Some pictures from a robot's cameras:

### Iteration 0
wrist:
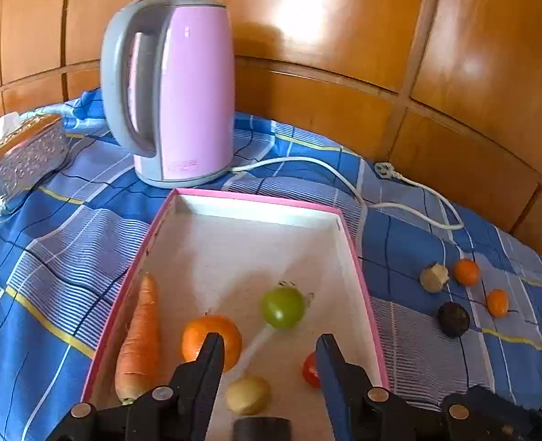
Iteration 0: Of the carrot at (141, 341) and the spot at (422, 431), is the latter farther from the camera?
no
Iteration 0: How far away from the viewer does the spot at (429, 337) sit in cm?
about 22.8 cm

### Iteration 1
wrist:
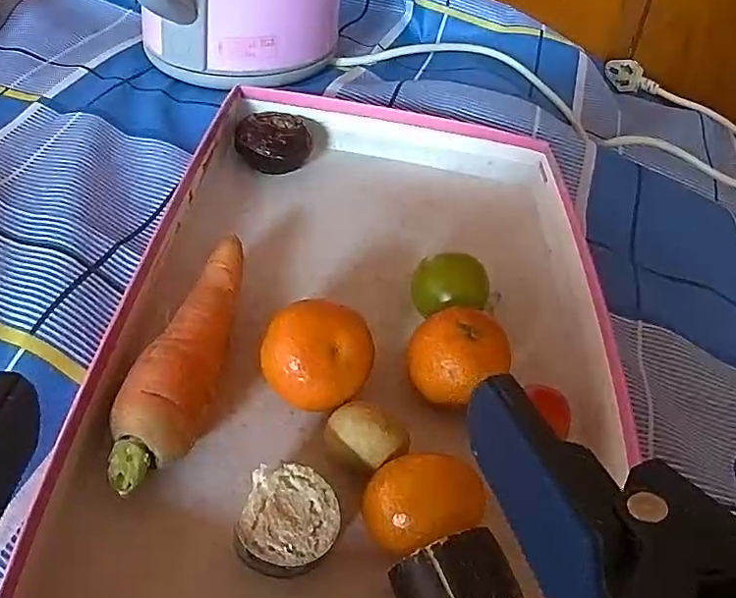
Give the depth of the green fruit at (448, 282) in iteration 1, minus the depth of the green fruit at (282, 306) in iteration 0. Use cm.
4.9 cm
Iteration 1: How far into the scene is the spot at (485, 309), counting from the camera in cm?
about 25.2 cm
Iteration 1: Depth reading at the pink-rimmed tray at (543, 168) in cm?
about 33.0 cm
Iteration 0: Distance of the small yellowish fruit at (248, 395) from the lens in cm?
about 14.2 cm
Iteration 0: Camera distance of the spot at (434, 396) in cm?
about 17.4 cm
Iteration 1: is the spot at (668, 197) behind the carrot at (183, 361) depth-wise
yes
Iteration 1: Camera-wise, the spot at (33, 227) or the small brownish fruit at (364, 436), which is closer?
the small brownish fruit at (364, 436)
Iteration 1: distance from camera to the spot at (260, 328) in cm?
about 24.4 cm
